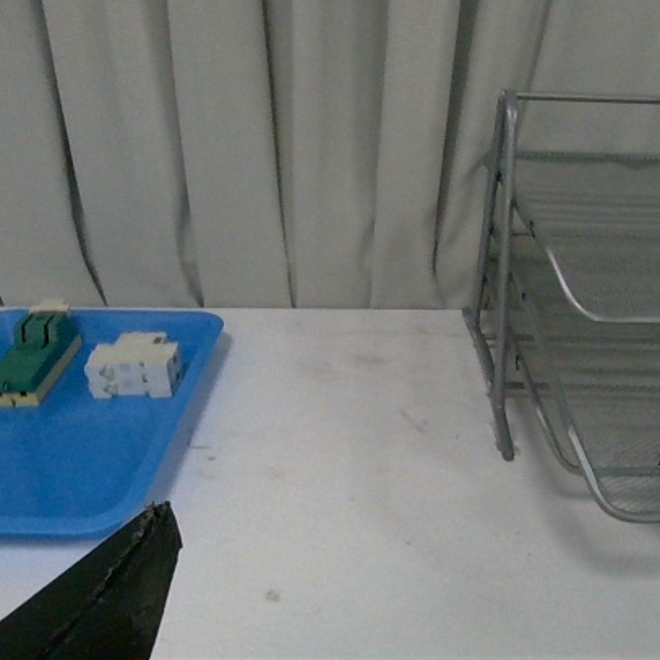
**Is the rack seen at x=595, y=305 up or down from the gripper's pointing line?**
To aim directly at the rack seen at x=595, y=305, the end effector must shift, in its own frame, down.

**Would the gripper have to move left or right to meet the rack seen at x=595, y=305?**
With the gripper as reference, the rack sits to the right.

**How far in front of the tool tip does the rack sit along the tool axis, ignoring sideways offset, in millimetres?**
Depth-wise, along the approach, the rack lies in front of the fingers by 303 mm.

